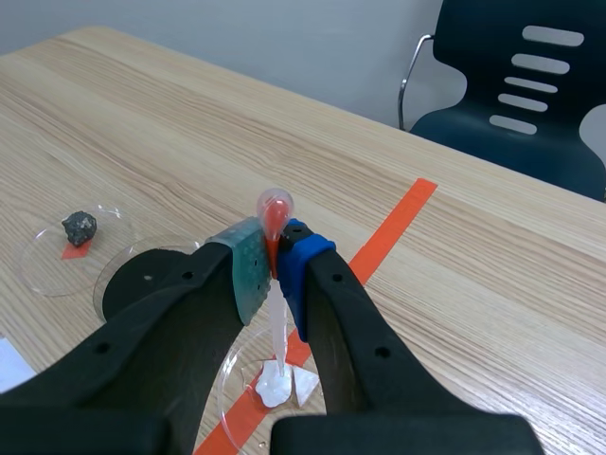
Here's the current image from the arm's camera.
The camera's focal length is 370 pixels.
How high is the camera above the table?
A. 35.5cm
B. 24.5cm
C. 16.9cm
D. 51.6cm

B

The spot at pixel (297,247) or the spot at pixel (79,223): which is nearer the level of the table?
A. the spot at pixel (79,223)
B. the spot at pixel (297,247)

A

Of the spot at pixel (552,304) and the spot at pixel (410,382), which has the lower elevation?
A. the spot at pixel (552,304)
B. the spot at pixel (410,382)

A

